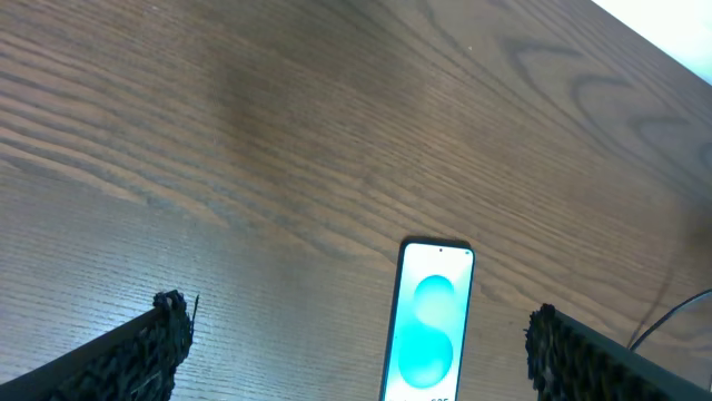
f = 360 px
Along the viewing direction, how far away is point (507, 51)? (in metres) 0.361
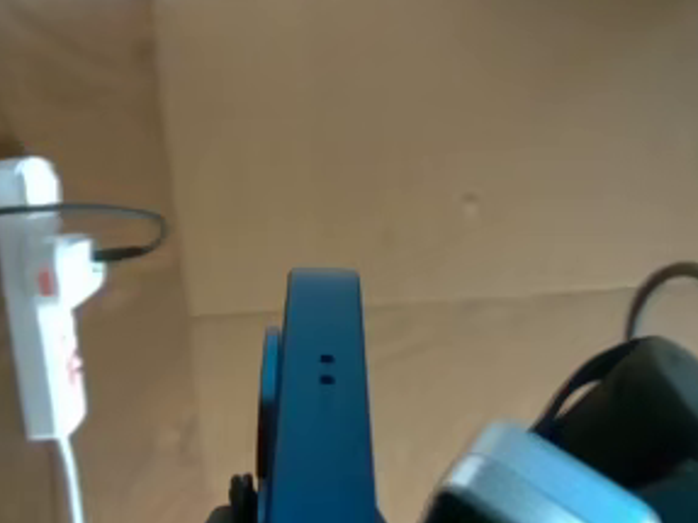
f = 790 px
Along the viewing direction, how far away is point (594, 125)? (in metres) 0.891
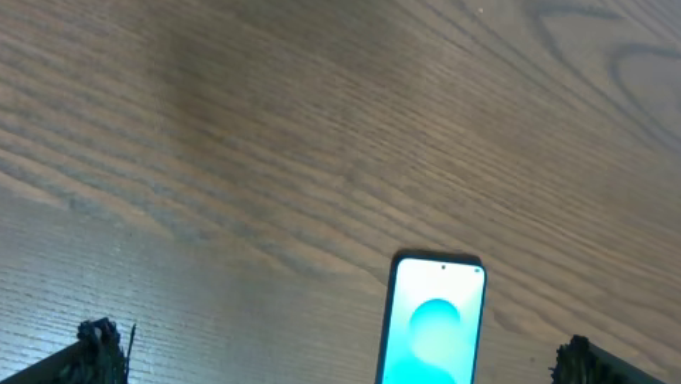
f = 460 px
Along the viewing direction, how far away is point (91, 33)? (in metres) 0.258
